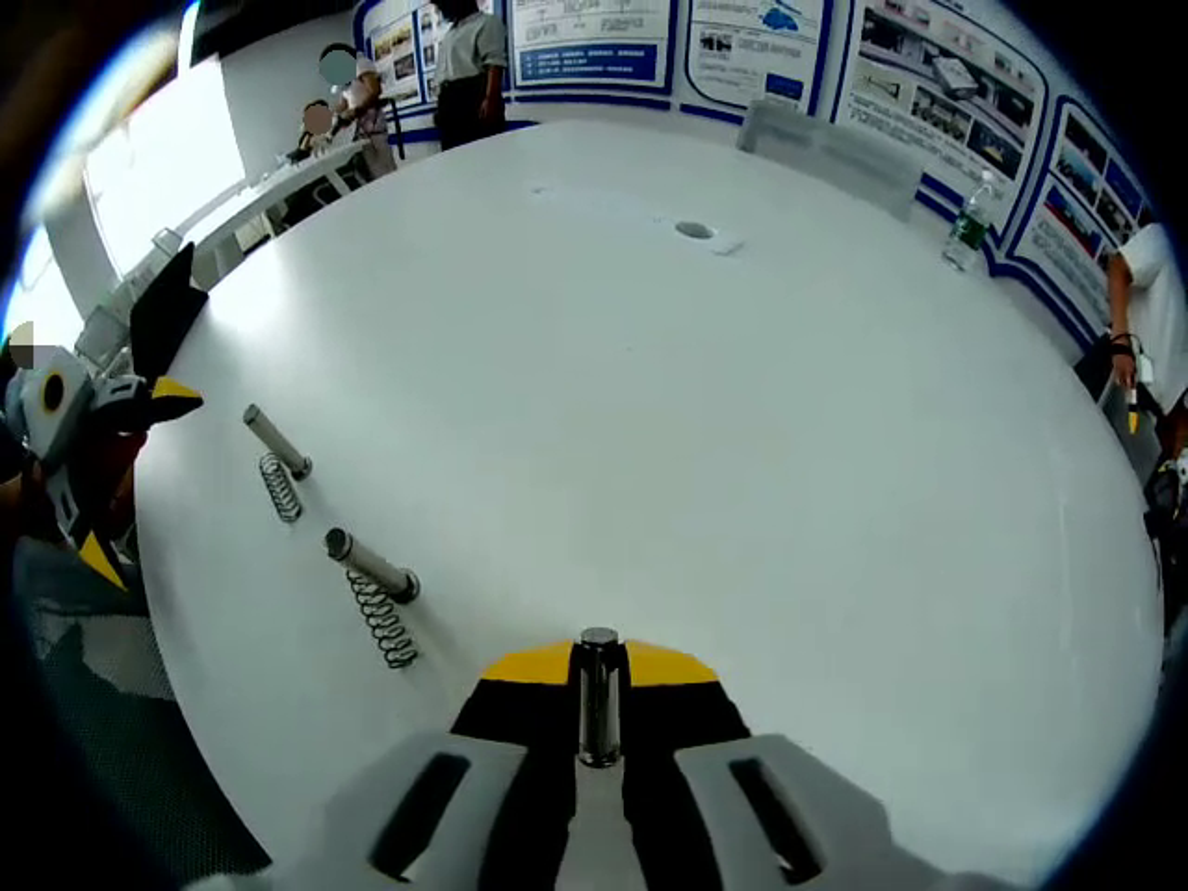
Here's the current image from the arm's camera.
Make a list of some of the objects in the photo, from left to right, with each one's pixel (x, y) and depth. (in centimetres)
metal spring: [281, 490], 17.4 cm
metal spring: [396, 643], 14.1 cm

